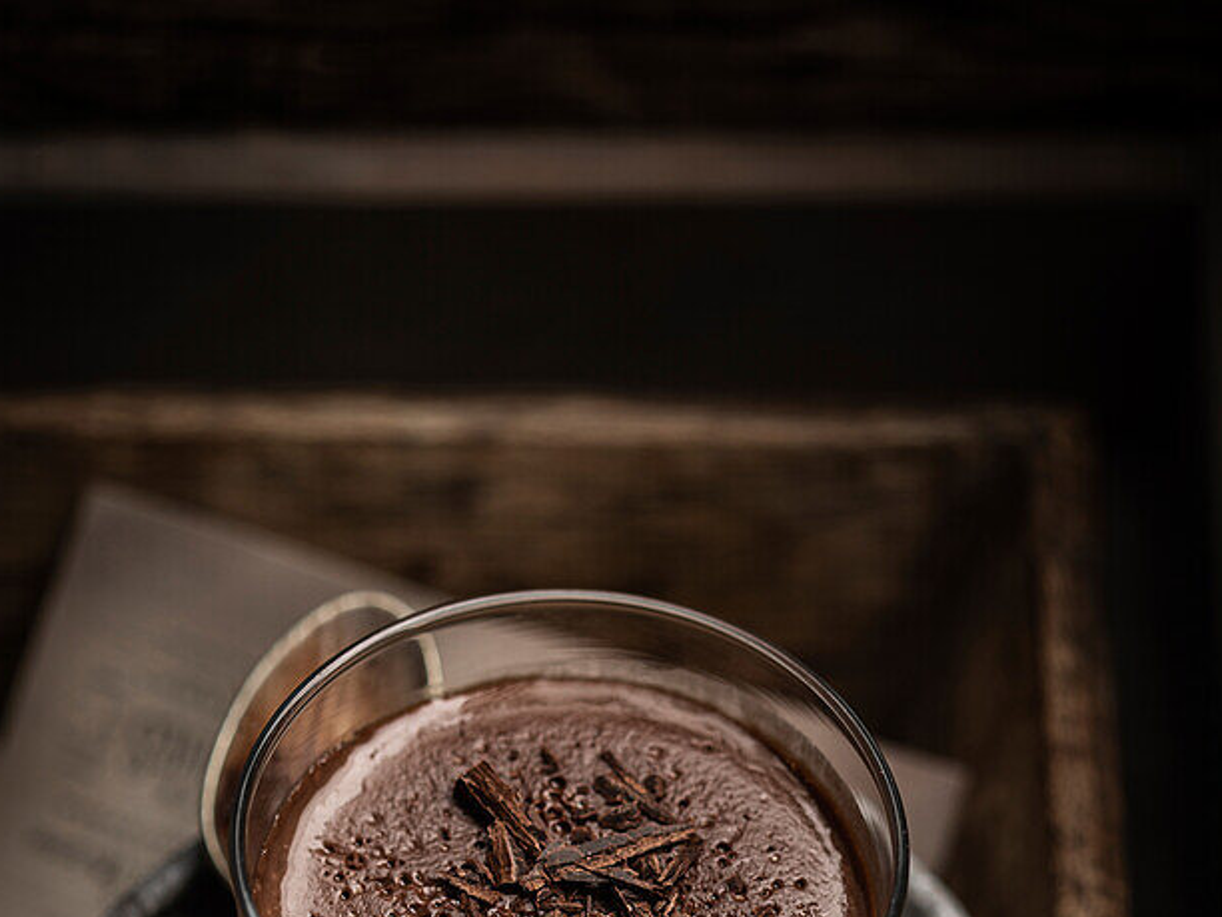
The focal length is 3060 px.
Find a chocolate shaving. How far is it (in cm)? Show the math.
Pixel: (611, 854)
Edges: (544, 866), (695, 834)
Span in the image = √((695 - 544)² + (866 - 834)²) = 154 px
Real span ≈ 2.0 cm
Depth = focal length · real span / span in the image = 3060 · 2.0 / 154 = 39.7 cm
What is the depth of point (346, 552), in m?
0.52
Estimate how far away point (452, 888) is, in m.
0.39
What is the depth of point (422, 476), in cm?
50.5
